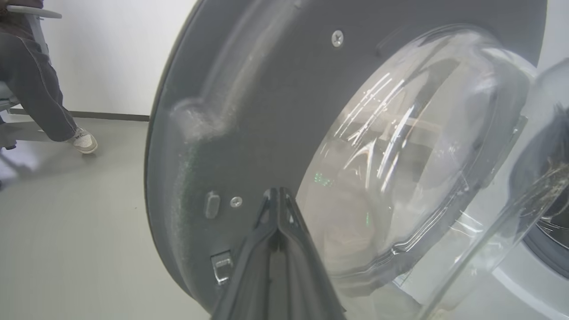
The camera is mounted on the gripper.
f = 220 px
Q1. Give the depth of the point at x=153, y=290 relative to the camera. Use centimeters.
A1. The point at x=153, y=290 is at a depth of 50.9 cm.

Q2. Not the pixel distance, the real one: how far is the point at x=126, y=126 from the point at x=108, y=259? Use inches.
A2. In the real scene, the point at x=126, y=126 and the point at x=108, y=259 are separated by 34.3 in, point to point.

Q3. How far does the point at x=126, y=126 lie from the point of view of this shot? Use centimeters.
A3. The camera sees the point at x=126, y=126 at a depth of 119.1 cm.

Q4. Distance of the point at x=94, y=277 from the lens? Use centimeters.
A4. From the lens, the point at x=94, y=277 is about 52.0 cm away.

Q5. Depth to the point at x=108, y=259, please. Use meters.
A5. The point at x=108, y=259 lies at roughly 0.561 m from the camera.

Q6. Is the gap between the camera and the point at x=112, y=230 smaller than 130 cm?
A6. yes

